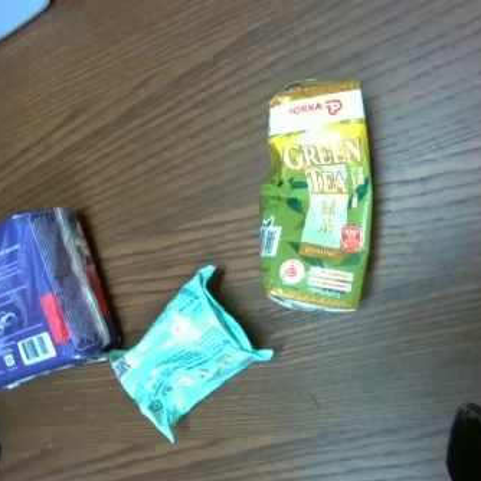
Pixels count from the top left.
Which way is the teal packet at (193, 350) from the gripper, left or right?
The answer is left.
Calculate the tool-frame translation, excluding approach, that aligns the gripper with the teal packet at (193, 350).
To line the gripper up with the teal packet at (193, 350) in its own frame, it should move 0.020 m to the left and 0.122 m down.
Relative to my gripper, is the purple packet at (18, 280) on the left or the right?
left
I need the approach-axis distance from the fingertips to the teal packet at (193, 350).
I'd say 0.195 m.
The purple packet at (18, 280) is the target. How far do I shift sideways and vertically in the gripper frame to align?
Go 0.152 m to the left and 0.088 m down.
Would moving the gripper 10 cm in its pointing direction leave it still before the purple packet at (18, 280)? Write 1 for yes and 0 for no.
1
